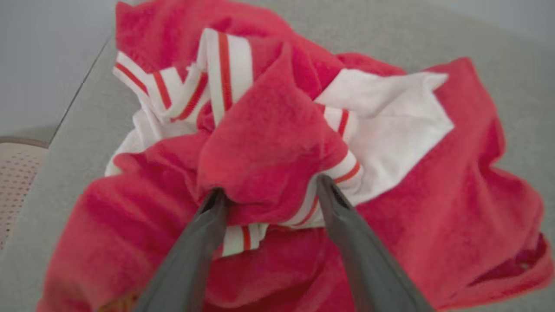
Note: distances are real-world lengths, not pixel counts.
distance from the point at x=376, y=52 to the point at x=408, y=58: 3cm
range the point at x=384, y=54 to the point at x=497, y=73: 10cm
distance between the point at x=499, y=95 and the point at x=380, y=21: 12cm
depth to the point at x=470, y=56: 18cm
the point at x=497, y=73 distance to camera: 17cm
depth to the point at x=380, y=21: 19cm
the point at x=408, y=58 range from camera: 17cm
